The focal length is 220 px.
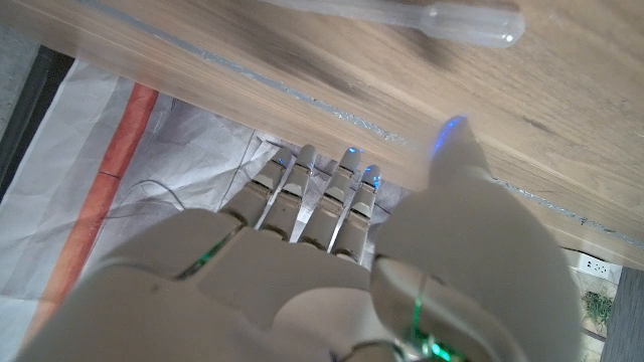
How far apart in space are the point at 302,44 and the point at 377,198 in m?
0.448

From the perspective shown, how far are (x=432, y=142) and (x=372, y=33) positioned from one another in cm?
15.3

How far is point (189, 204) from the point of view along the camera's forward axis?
0.451 meters

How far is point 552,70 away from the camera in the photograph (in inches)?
4.57

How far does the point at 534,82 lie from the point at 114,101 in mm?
605

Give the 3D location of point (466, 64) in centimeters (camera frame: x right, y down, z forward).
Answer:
(8.2, -6.7, 13.0)

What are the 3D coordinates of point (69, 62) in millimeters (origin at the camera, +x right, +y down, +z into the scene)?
(-463, -210, 404)

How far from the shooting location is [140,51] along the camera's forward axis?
270mm

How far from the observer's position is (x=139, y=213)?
43.2cm

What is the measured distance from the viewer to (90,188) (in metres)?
0.412

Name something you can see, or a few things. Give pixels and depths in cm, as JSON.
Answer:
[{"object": "pipette", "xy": [403, 15], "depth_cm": 11.3}]

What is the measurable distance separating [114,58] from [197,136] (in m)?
0.159

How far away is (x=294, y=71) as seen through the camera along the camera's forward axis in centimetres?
19.9

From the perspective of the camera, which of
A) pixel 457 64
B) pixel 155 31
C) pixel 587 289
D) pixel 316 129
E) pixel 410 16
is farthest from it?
pixel 587 289

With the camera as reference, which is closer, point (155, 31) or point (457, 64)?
point (457, 64)

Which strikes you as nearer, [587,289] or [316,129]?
[316,129]

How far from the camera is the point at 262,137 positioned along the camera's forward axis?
48.7 cm

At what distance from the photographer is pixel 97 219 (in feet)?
1.363
